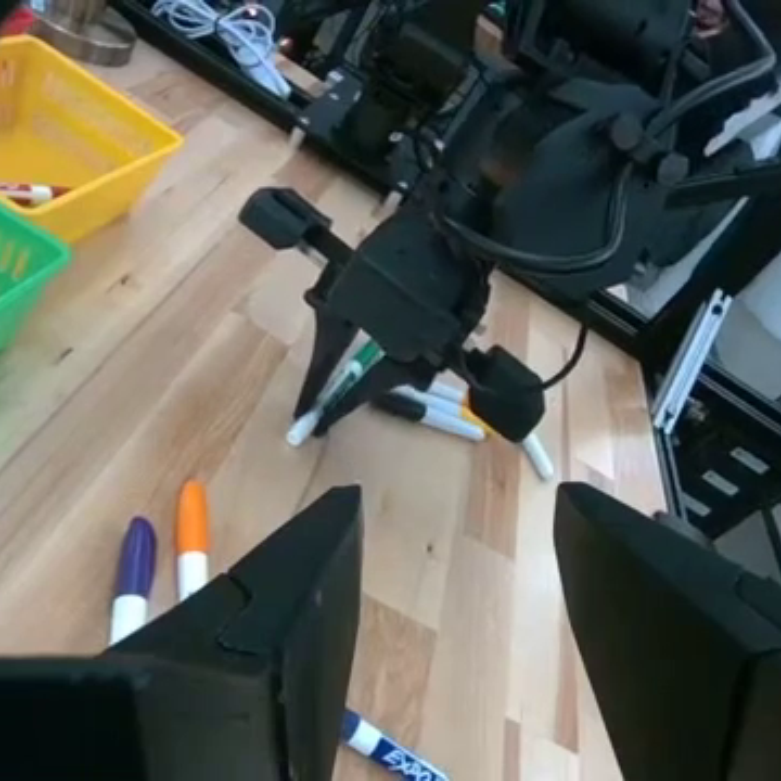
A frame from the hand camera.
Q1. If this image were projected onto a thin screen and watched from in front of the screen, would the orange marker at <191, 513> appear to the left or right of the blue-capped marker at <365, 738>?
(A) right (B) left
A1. B

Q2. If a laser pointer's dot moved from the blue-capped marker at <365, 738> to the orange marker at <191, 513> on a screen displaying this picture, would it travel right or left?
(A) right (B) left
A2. B

